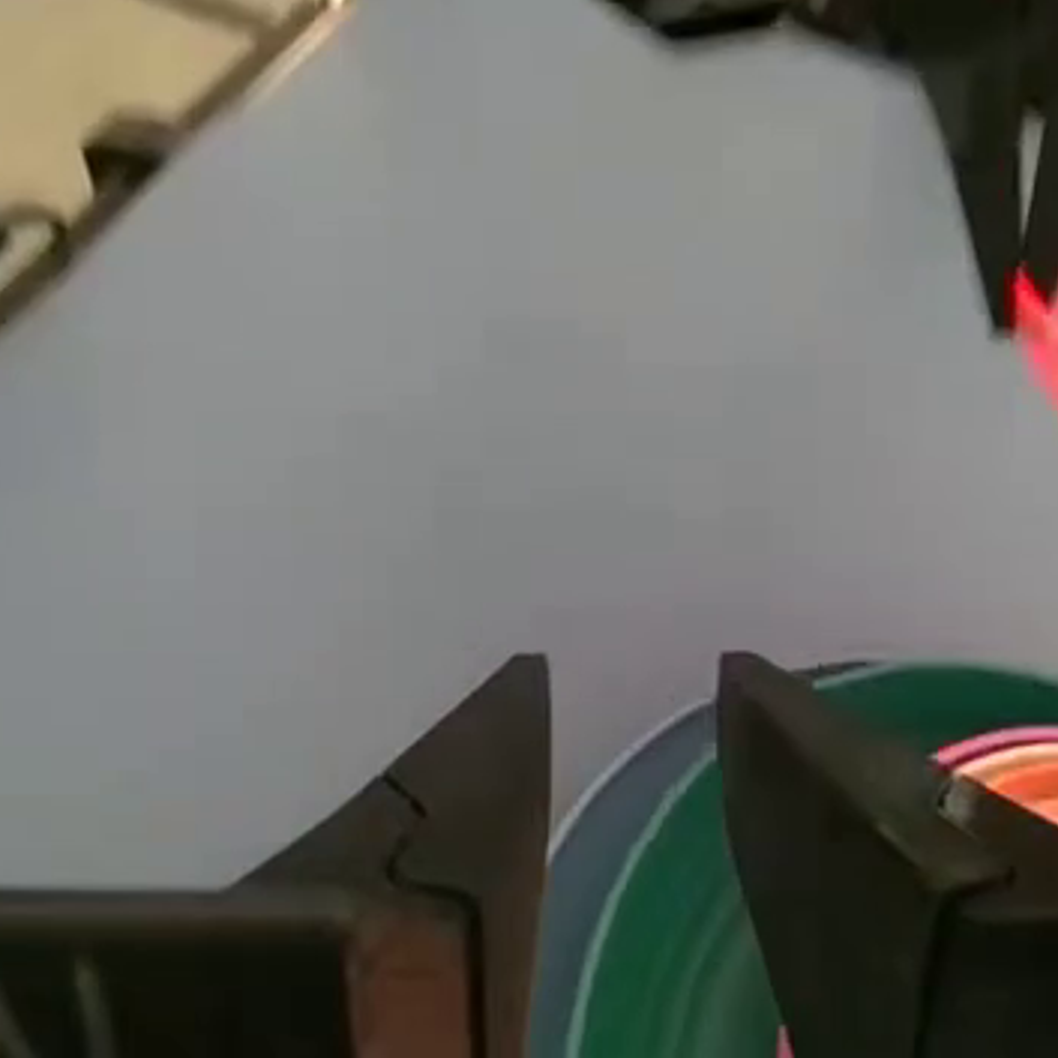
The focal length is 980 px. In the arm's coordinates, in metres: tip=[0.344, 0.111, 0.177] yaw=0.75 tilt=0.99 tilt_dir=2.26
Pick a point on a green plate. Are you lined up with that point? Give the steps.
Green plate: pixel (672, 996)
Spot straight below the gripper: (507, 992)
Gap right in the image ≈ 0.038 m
Gap up in the image ≈ -0.005 m
Image right, in the arm's axes = (cos(yaw), sin(yaw)) = (cos(0.75), sin(0.75)) = (0.732, 0.682)
Image up, in the arm's axes = (-sin(yaw), cos(yaw)) = (-0.682, 0.732)
Move = gap right * image right + gap up * image up = 0.038 * (0.732, 0.682) + (-0.005) * (-0.682, 0.732) = (0.031, 0.022) m
Target = tip + move = (0.344, 0.111) + (0.031, 0.022) = (0.375, 0.133) m
Distance to move = sqrt(0.031^2 + 0.022^2) = 0.038 m
Lined up (within 0.02 m)? 0.038 >= 0.02, so no
